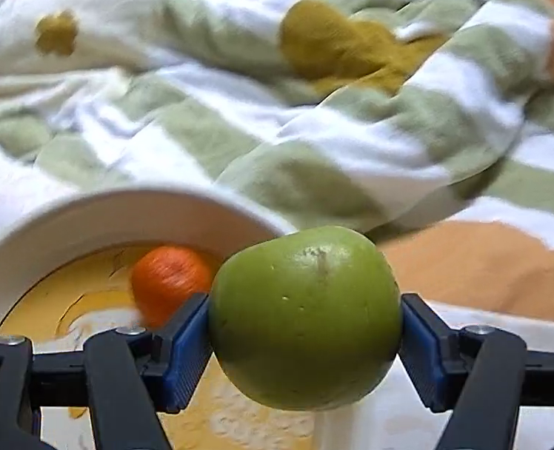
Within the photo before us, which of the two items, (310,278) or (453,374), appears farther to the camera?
(310,278)

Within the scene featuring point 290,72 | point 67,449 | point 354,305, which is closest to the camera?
point 354,305

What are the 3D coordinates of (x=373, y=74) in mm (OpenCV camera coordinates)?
(97, -150, 534)

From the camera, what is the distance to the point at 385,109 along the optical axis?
46.9 centimetres

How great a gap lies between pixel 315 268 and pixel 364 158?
33.3cm

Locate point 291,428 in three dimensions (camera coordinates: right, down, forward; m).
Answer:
(0.005, 0.082, 0.211)

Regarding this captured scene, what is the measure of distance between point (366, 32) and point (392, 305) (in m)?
0.510

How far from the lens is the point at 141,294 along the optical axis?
22.6 cm

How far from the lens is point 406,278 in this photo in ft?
1.340

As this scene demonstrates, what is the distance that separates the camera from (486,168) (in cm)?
50.0

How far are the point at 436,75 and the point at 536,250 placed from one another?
0.197 meters

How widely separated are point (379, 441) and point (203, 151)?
374 mm

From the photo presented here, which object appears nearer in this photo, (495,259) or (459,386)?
(459,386)

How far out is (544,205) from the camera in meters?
0.474

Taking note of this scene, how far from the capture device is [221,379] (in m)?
0.226

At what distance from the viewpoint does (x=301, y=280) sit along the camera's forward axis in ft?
0.390

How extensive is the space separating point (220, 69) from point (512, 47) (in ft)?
1.069

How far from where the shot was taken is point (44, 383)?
0.089 metres

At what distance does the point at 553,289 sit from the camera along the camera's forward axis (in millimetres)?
382

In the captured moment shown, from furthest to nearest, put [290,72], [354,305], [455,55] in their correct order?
[290,72]
[455,55]
[354,305]

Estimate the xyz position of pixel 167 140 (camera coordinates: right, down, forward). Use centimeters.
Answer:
(-10.8, -8.2, 53.3)

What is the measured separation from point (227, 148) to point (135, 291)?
32.4 cm

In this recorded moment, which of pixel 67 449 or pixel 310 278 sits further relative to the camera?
pixel 67 449
